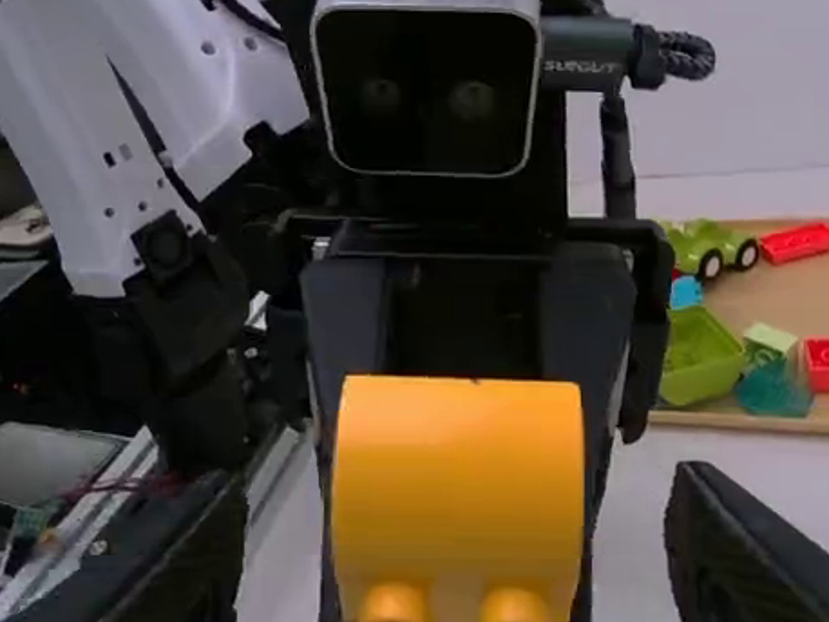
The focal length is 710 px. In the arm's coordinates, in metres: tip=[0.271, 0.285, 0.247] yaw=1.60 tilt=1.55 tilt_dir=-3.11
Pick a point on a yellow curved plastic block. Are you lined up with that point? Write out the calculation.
Yellow curved plastic block: at (458, 481)
Where the gripper would land, going straight down: (461, 505)
Error right in the picture ≈ 0.002 m
Error up in the picture ≈ -0.006 m, after correcting for the viewing angle (in raw pixels, the point is above the landing spot)
Picture right, in the arm's axes = (cos(yaw), sin(yaw)) = (cos(1.60), sin(1.60)) = (-0.029, 1.000)
Picture up, in the arm's axes = (-sin(yaw), cos(yaw)) = (-1.000, -0.029)
Move = error right · picture right + error up · picture up = 0.002 · (-0.029, 1.000) + (-0.006) · (-1.000, -0.029) = (0.006, 0.002) m
New position = tip + move = (0.271, 0.285) + (0.006, 0.002) = (0.277, 0.287) m
Distance to move = √(0.006² + 0.002²) = 0.006 m
Lined up (within 0.02 m)? 0.006 < 0.02, so yes
